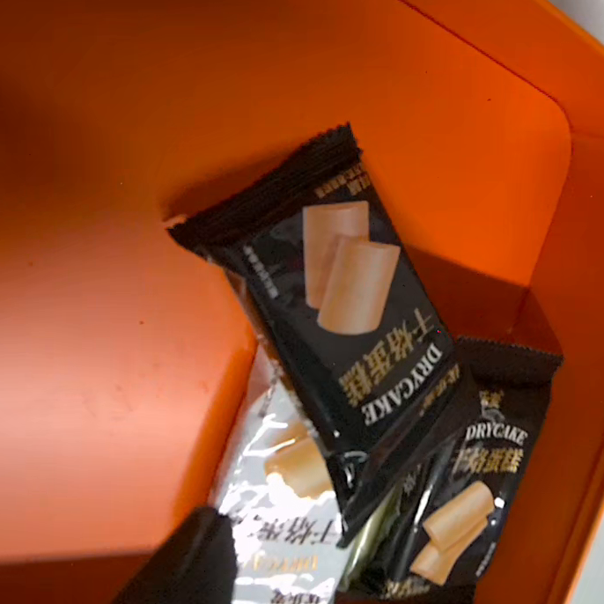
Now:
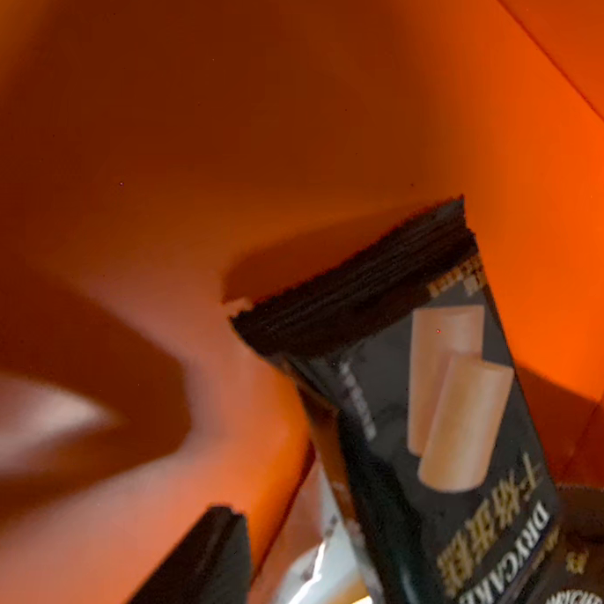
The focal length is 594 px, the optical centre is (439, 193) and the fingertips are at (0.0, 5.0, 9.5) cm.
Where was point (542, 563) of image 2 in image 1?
[447, 392]
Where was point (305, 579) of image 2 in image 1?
[262, 416]
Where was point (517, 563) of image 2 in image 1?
[413, 386]
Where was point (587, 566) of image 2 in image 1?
[504, 403]
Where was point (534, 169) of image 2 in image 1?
[417, 96]
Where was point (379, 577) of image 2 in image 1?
[297, 395]
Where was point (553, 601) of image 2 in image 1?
[474, 430]
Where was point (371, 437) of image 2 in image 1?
[274, 296]
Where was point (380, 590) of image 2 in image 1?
[300, 405]
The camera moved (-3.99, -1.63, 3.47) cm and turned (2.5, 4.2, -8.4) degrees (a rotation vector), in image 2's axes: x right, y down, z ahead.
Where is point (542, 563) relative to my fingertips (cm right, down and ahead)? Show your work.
Same point in image 1: (447, 392)
Lens distortion: small
With the camera's turn undone = (447, 392) rotated by (-2.5, -4.2, 8.4) degrees = (372, 418)
Parallax in x = 372 - 542 = -170 px
Pixels from centre = 372 - 439 = -67 px
Depth = (focal length × move right - pixels from centre × move ahead) / parallax = (594 × (-3.99) - (-67) × 3.47) / (-170) = (-2370.06 - (-232.49)) / (-170) = -2137.57 / (-170) = 12.6 cm
Right of the camera ≈ 2.2 cm
Down from the camera ≈ 7.4 cm
Offset = (right, down, depth) - fingertips = (2.2, 7.4, 12.6) - (0.0, 5.0, 9.5) = (2.2, 2.4, 3.1) cm
Would the fingertips close on that exact spot? no
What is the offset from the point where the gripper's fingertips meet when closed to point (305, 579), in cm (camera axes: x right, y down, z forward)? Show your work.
Same point in image 1: (262, 416)
Lens distortion: small
With the camera's turn undone = (262, 416) rotated by (-2.5, -4.2, 8.4) degrees = (176, 420)
Parallax in y = 420 - 579 = -159 px
Pixels from centre = 420 - 193 = 227 px
Depth = (focal length × move down - pixels from centre × move ahead) / parallax = (594 × (-1.63) - 227 × 3.47) / (-159) = (-968.22 - 787.69) / (-159) = -1755.91 / (-159) = 11.0 cm
Right of the camera ≈ -2.5 cm
Down from the camera ≈ 6.7 cm
Offset = (right, down, depth) - fingertips = (-2.5, 6.7, 11.0) - (0.0, 5.0, 9.5) = (-2.5, 1.7, 1.5) cm
Would the fingertips close on that exact spot? no
